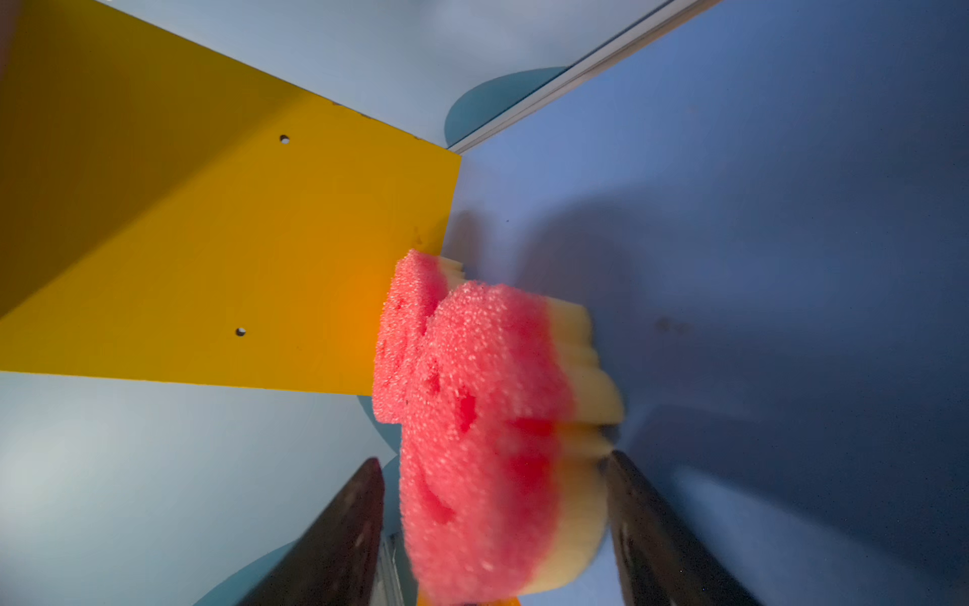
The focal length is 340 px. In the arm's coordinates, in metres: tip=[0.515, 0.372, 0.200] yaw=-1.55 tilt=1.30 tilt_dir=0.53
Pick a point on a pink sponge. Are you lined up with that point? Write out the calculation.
Pink sponge: at (425, 276)
Spot straight below the gripper: (485, 472)
Error right in the picture ≈ -0.080 m
Error up in the picture ≈ 0.102 m
Picture right, in the arm's axes = (cos(yaw), sin(yaw)) = (cos(-1.55), sin(-1.55)) = (0.021, -1.000)
Picture up, in the arm's axes = (-sin(yaw), cos(yaw)) = (1.000, 0.021)
Move = error right × picture right + error up × picture up = -0.080 × (0.021, -1.000) + 0.102 × (1.000, 0.021) = (0.100, 0.082) m
Target = tip + move = (0.515, 0.372) + (0.100, 0.082) = (0.615, 0.454) m
Distance to move = √(0.100² + 0.082²) = 0.129 m
Lined up (within 0.02 m)? 0.129 ≥ 0.02, so no
